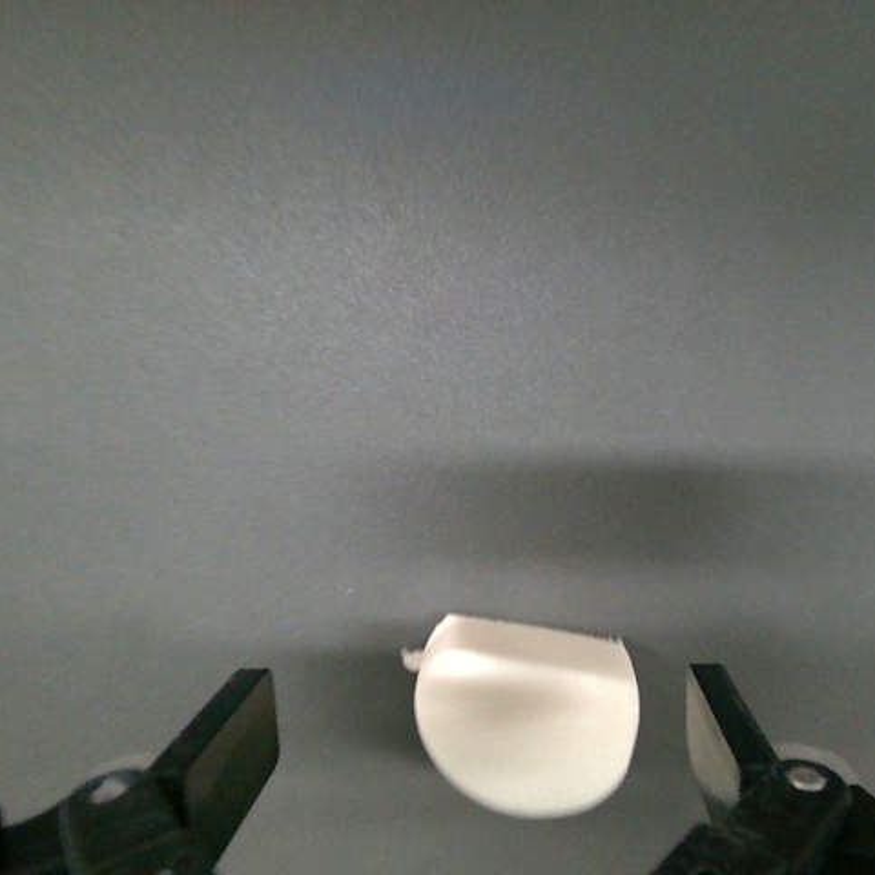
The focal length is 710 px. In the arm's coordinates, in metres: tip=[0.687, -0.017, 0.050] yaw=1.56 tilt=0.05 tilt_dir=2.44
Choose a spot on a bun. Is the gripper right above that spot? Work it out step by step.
Bun: pixel (527, 713)
Spot straight below the gripper: (487, 669)
Gap right in the picture ~ 0.010 m
Gap up in the picture ~ -0.011 m
Picture right, in the arm's axes = (cos(yaw), sin(yaw)) = (cos(1.56), sin(1.56)) = (0.011, 1.000)
Picture up, in the arm's axes = (-sin(yaw), cos(yaw)) = (-1.000, 0.011)
Move = gap right * picture right + gap up * picture up = 0.010 * (0.011, 1.000) + (-0.011) * (-1.000, 0.011) = (0.011, 0.010) m
Goal = tip + move = (0.687, -0.017) + (0.011, 0.010) = (0.698, -0.007) m
Distance to move = sqrt(0.011**2 + 0.010**2) = 0.015 m
Lined up (within 0.02 m)? 0.015 < 0.02, so yes
